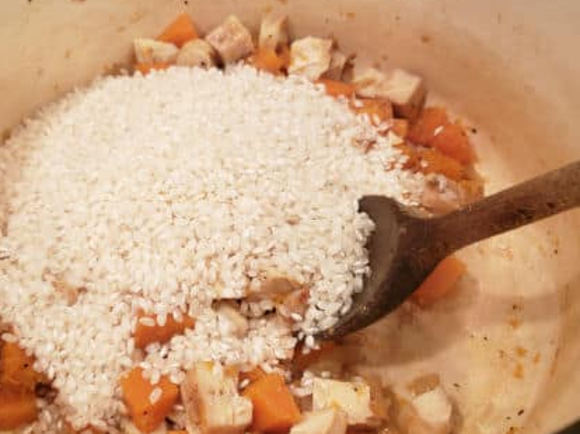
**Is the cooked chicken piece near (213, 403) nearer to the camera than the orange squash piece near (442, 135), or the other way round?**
The cooked chicken piece is nearer.

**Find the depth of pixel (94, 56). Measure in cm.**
Approximately 36.9 cm.

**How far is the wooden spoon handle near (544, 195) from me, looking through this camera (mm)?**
Depth: 263 mm.

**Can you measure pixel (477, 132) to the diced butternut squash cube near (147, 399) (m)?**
Estimated: 0.154 m.

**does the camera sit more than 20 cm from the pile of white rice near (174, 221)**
yes

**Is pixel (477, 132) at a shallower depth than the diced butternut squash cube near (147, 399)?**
no

